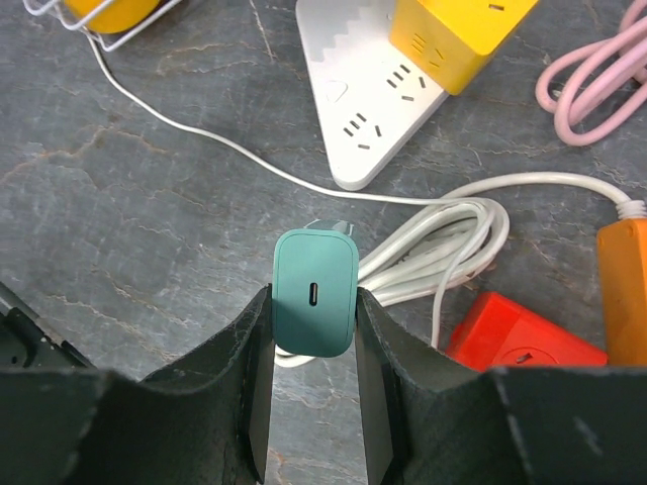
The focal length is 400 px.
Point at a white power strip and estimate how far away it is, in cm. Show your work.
Pixel: (374, 98)
Edge pixels: (314, 98), (424, 73)
Size in the image = sqrt((424 - 314)^2 + (98 - 73)^2) = 113 px
Actual size: about 7.3 cm
Distance = focal length * actual size / size in the image = 400 * 7.3 / 113 = 25.8 cm
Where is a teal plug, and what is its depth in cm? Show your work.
Pixel: (315, 260)
Edge pixels: (310, 355), (318, 229)
Size in the image = sqrt((318 - 310)^2 + (355 - 229)^2) = 126 px
Actual size: about 4.2 cm
Distance = focal length * actual size / size in the image = 400 * 4.2 / 126 = 13.3 cm
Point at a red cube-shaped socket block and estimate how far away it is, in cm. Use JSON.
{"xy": [499, 332], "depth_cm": 19.7}
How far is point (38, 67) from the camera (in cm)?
39.2
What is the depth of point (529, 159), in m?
0.260
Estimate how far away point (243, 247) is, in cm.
30.6
